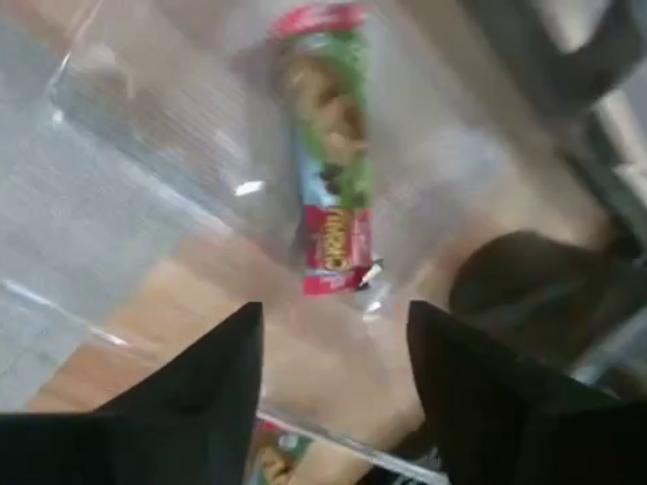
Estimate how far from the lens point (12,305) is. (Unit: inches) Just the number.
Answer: 7.7
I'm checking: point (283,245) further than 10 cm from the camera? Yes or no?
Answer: Yes.
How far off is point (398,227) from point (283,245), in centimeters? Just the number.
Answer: 6.6
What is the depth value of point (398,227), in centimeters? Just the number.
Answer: 24.8
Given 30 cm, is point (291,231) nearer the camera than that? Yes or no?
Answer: Yes.
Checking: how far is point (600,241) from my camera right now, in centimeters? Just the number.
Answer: 31.3
